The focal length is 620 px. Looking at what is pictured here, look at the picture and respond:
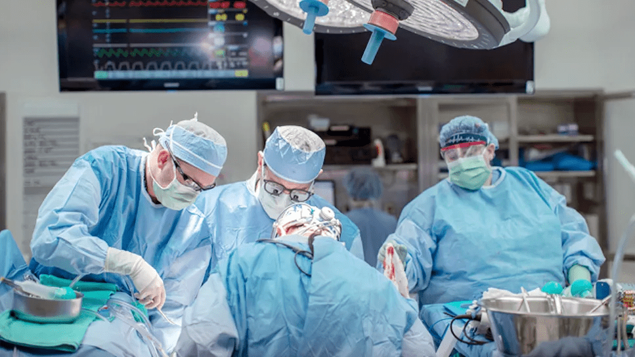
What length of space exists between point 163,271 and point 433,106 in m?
2.44

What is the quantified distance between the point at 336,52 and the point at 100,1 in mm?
1397

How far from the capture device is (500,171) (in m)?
2.78

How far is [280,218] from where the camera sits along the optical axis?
6.24ft

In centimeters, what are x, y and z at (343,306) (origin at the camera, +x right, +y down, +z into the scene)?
(7, 32, 155)

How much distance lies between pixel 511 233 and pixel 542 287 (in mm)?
239

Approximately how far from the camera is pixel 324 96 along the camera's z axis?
4.01 metres

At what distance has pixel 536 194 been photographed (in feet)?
8.79

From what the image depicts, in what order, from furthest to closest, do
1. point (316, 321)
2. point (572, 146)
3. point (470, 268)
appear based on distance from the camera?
point (572, 146) → point (470, 268) → point (316, 321)

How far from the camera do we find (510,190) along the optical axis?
2.67 metres

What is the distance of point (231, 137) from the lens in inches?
158

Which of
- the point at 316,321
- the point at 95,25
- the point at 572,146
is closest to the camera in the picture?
the point at 316,321

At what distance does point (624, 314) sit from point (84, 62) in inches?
120

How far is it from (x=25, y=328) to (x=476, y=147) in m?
1.85

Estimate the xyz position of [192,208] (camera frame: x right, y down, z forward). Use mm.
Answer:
(-465, 111, 2318)

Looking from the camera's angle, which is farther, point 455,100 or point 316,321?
point 455,100

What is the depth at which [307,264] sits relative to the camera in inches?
63.6

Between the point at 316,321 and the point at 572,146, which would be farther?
the point at 572,146

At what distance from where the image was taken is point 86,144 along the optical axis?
3.92 m

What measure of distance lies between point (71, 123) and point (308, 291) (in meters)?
2.88

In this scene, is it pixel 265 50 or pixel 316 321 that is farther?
pixel 265 50

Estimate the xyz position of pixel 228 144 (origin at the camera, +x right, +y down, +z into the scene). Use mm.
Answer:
(-572, -218, 4020)

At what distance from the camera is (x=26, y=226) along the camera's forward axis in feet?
12.8
